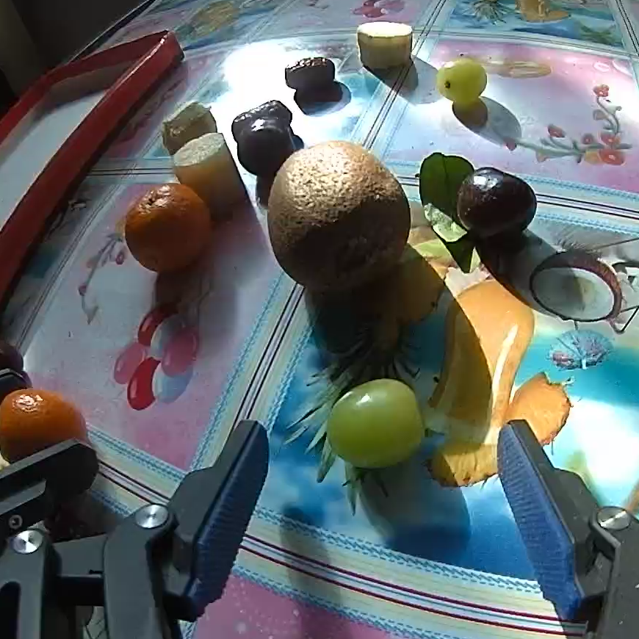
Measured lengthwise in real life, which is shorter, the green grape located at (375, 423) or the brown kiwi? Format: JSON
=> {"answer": "green grape"}
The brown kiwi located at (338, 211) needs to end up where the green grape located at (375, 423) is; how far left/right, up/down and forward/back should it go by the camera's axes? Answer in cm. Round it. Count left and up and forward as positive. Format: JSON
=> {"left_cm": -1, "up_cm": -6, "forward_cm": -2}
